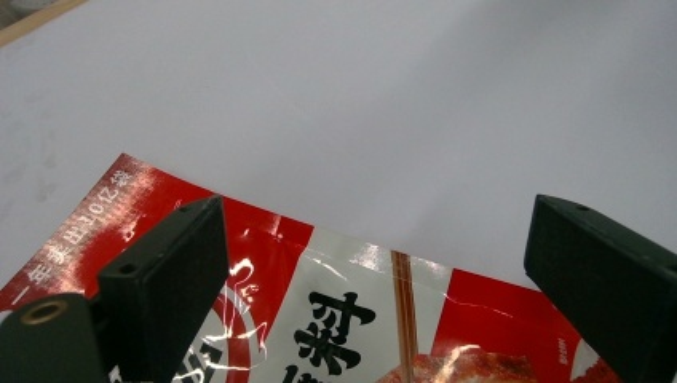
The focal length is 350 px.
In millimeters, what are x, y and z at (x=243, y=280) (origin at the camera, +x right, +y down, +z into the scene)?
(-39, 36, 140)

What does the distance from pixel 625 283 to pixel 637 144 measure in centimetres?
12.0

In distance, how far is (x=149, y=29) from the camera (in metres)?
0.259

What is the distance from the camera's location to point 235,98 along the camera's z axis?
0.675 feet

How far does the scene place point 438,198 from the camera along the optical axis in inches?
5.98

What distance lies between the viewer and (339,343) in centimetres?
11.8

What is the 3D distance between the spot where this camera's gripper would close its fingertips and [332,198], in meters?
0.048

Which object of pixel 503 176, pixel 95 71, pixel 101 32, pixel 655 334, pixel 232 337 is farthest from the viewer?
pixel 101 32

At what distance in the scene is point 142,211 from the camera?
0.156 meters

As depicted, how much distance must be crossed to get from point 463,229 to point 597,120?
0.285 ft

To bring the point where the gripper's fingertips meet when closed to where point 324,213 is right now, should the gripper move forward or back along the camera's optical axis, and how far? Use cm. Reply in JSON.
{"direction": "forward", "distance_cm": 4.3}

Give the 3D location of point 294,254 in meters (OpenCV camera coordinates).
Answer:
(-0.018, 0.026, 0.143)

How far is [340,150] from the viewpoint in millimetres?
174

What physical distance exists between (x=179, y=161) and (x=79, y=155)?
0.220 feet

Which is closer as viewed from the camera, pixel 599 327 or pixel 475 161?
pixel 599 327

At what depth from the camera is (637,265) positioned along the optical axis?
64 millimetres

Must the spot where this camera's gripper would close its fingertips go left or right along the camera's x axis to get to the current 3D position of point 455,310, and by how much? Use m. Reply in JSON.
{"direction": "right", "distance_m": 0.030}

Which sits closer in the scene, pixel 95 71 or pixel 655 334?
pixel 655 334

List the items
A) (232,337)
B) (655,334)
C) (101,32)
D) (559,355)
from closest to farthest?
1. (655,334)
2. (559,355)
3. (232,337)
4. (101,32)

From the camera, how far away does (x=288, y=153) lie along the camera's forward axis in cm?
17.7

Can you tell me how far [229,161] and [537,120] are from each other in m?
0.154

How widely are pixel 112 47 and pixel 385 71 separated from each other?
0.676ft

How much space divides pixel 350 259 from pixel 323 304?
0.066 feet

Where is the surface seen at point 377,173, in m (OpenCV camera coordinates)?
(0.018, -0.009, 0.164)

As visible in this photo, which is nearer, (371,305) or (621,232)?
(621,232)

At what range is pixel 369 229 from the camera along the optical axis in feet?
0.490

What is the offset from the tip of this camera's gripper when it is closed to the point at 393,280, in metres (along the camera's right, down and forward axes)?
(0.010, 0.025, 0.014)
